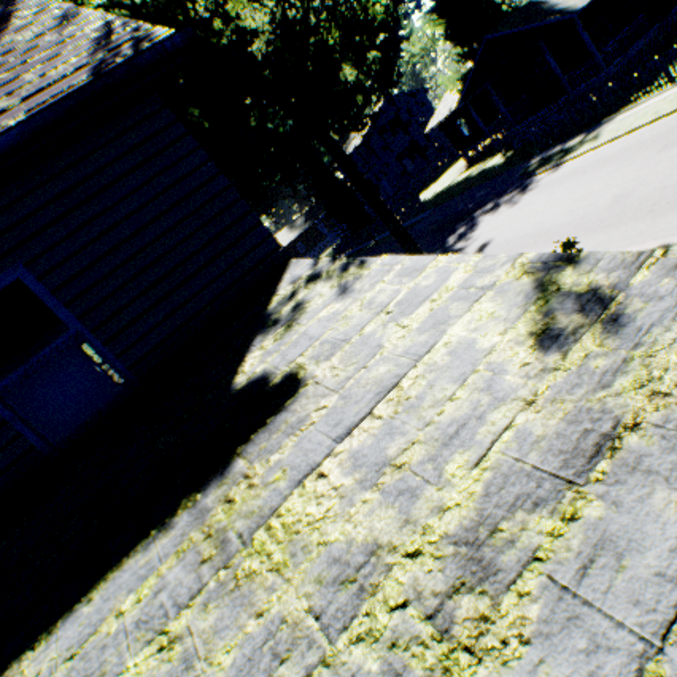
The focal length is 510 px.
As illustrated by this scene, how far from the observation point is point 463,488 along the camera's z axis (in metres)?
1.74

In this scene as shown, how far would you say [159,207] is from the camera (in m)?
5.43

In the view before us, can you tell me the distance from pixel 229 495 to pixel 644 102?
2351 centimetres

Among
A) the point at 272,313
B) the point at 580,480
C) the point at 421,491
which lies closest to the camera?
the point at 580,480

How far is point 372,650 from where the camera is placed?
4.86ft

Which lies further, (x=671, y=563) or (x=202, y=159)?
(x=202, y=159)

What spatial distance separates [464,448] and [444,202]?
35.6 metres

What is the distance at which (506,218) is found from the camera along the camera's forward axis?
783 inches

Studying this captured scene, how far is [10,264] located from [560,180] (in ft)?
62.4

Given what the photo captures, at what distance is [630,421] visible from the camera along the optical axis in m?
1.54

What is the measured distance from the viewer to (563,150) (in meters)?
22.4

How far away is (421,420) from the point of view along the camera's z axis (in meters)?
2.17

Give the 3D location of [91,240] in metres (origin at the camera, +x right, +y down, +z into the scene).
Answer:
(-2.41, -0.96, 5.22)

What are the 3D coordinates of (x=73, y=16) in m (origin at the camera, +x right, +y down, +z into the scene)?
(-3.26, -4.01, 6.60)

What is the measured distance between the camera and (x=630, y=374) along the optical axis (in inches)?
66.1

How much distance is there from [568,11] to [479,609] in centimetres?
3191

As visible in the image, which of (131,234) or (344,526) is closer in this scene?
(344,526)

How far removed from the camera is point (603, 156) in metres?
17.6

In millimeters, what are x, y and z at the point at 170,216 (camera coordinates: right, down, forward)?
(-1727, -1269, 5467)

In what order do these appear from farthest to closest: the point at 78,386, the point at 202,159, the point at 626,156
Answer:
the point at 626,156
the point at 78,386
the point at 202,159

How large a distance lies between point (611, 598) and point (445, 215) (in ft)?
101

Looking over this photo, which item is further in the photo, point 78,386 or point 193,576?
point 78,386

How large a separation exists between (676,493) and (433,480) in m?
0.80
